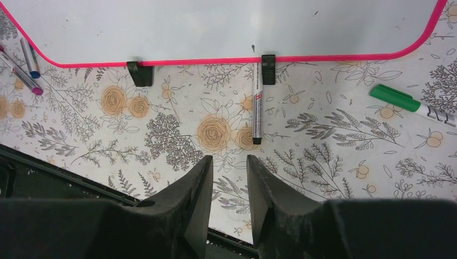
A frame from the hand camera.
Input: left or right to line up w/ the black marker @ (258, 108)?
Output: My answer: right.
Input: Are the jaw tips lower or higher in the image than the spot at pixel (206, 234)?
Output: In the image, the jaw tips appear higher than the spot at pixel (206, 234).
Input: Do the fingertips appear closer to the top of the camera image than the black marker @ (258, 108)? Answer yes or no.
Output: No.
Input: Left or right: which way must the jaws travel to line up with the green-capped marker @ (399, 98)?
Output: Right, that's it.
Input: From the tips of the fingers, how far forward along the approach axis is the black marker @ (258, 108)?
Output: About 0.097 m along the axis.
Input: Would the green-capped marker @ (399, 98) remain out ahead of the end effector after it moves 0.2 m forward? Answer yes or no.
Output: no
